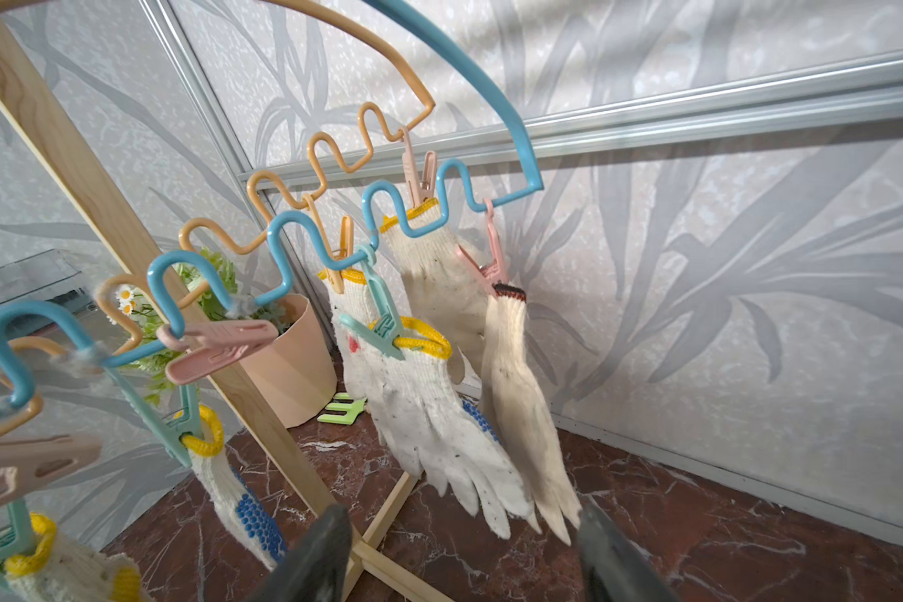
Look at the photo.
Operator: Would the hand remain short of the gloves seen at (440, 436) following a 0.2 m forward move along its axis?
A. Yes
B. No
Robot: B
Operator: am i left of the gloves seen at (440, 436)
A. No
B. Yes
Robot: A
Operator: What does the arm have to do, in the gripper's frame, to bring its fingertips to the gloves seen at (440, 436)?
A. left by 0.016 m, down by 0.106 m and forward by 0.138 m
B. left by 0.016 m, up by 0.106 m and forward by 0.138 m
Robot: A
